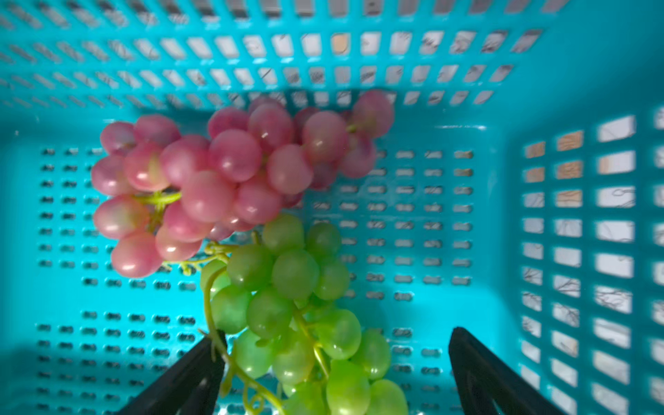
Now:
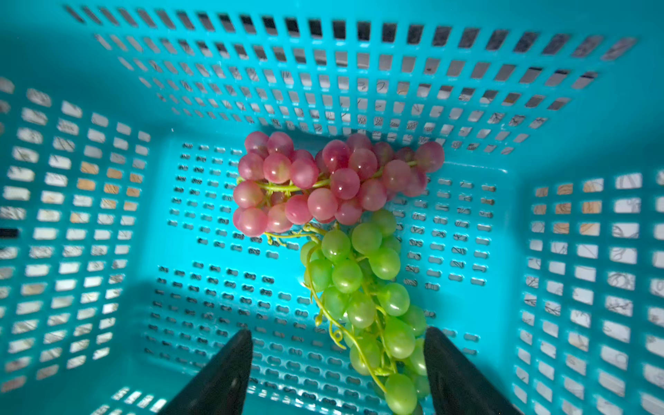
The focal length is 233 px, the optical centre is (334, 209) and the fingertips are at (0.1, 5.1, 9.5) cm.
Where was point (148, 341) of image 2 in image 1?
out of view
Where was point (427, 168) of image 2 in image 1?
[373, 134]
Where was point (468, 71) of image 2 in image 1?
out of view
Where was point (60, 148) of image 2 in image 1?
out of view
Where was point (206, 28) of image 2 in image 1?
out of view
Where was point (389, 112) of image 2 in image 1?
[302, 58]
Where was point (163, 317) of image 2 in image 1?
[55, 391]
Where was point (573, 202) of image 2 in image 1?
[584, 158]
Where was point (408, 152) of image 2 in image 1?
[346, 116]
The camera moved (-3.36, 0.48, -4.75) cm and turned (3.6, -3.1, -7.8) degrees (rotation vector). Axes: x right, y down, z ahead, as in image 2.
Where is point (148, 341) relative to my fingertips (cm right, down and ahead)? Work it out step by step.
Match in image 1: out of view, so can't triangulate
Estimated depth ≈ 19.1 cm
Right of the camera ≈ -15.3 cm
Down from the camera ≈ 10.2 cm
From the fingertips = (right, down, depth) - fingertips = (-15.3, 10.2, 19.1) - (0.1, 5.1, 9.5) = (-15.4, 5.1, 9.6) cm
Would closing now pinch that exact spot? no
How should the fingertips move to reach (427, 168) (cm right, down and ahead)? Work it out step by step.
Match in image 1: (373, 134)
Lens distortion: small
Corrected for the turn = (373, 134) rotated by (-3.6, 3.1, 7.8) degrees = (394, 156)
Disparity in x = 394 - 427 = -33 px
Pixels from centre = 394 - 334 = 60 px
Depth = (focal length * move right - pixels from centre * move ahead) / disparity = (233 * (-3.36) - 60 * (-4.75)) / (-33) = (-782.88 - (-285)) / (-33) = -497.88 / (-33) = 15.1 cm
Right of the camera ≈ 6.0 cm
Down from the camera ≈ -2.5 cm
From the fingertips = (right, down, depth) - fingertips = (6.0, -2.5, 15.1) - (0.1, 5.1, 9.5) = (5.9, -7.6, 5.6) cm
Would closing now pinch that exact spot? no
